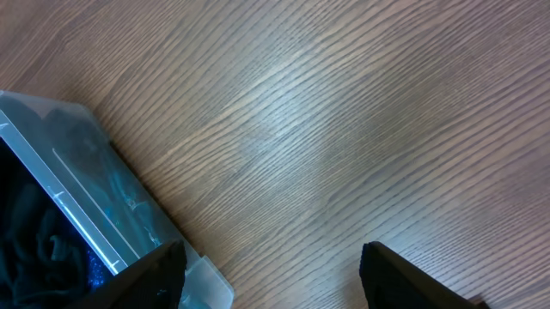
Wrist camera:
Q1. Give the depth of the point at <287, 21> relative to the camera. A rough figure will do.
A1. ~32 centimetres.

Q2. Give the depth of the point at <44, 59> relative to the camera. A rough figure will do.
A2. ~39 centimetres.

Q3. Give the depth of the point at <149, 122> relative to the camera. A rough figure will do.
A3. ~37 centimetres.

Q4. Give the depth of the point at <339, 117> relative to the camera. A rough figure will do.
A4. ~33 centimetres.

Q5. Give the depth of the point at <375, 232> relative to the camera. A rough figure will do.
A5. ~34 centimetres.

Q6. Give the depth of the point at <291, 21> relative to the camera. A rough figure will do.
A6. ~32 centimetres.

Q7. Need depth of the point at <242, 100> from the camera. A rough figure will do.
A7. ~34 centimetres.

